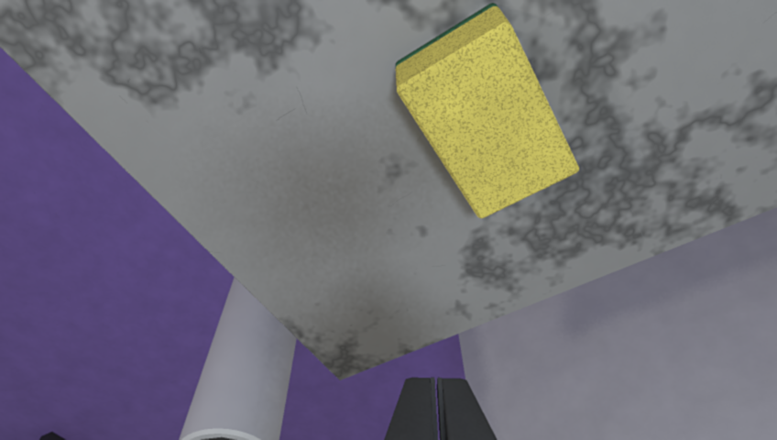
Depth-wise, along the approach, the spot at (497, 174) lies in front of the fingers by 15.9 centimetres.
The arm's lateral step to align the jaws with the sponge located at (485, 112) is 3.2 centimetres to the right.
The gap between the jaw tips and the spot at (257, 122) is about 21.6 centimetres.
